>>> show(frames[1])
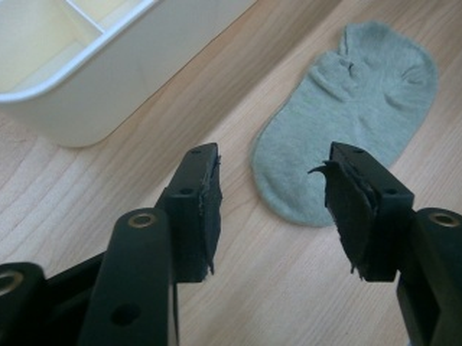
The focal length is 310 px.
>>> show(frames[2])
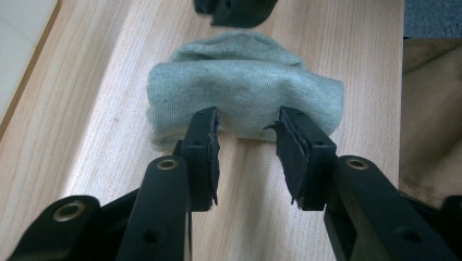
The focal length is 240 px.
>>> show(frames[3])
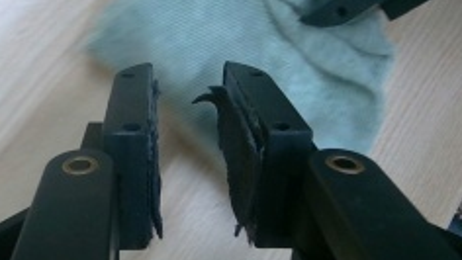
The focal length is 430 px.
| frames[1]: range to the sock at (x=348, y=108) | 21 cm |
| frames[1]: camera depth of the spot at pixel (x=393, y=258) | 8 cm |
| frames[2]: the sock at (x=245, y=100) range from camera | 9 cm |
